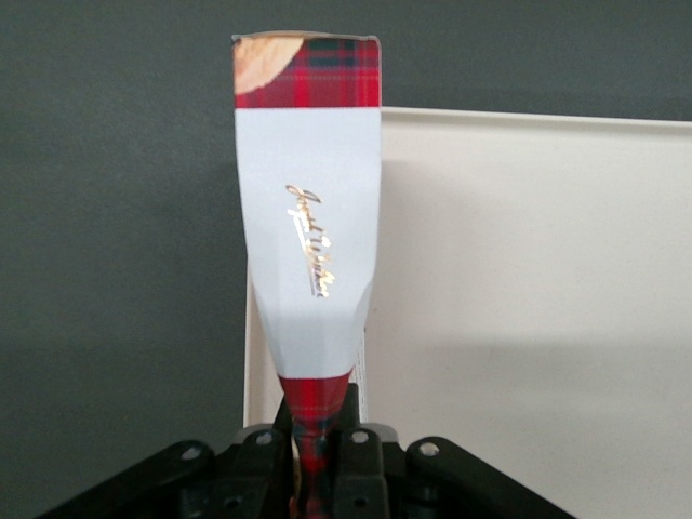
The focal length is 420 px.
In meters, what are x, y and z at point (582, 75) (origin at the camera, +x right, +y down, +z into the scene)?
(0.144, -0.117, 0.256)

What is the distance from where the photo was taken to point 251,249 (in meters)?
0.123

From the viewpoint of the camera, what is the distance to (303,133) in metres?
0.118

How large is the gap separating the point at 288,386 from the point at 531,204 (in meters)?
0.199

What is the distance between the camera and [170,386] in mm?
255

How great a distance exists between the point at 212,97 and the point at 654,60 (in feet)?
0.890

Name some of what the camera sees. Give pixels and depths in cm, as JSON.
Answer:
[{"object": "red carton", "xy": [315, 216], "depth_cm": 12.1}]

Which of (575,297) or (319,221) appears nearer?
(319,221)

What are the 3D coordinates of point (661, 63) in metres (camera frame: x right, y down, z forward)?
(0.192, -0.124, 0.258)

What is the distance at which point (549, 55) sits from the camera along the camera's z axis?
0.838ft

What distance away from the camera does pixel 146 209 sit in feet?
0.824

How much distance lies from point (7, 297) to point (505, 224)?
304 mm

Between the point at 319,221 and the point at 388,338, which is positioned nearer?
the point at 319,221

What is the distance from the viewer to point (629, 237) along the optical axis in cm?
25.9

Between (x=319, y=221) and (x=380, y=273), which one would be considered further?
(x=380, y=273)

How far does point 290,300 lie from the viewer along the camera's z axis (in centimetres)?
12.3

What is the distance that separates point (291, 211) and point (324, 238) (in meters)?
0.012

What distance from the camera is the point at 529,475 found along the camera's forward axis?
0.262 m
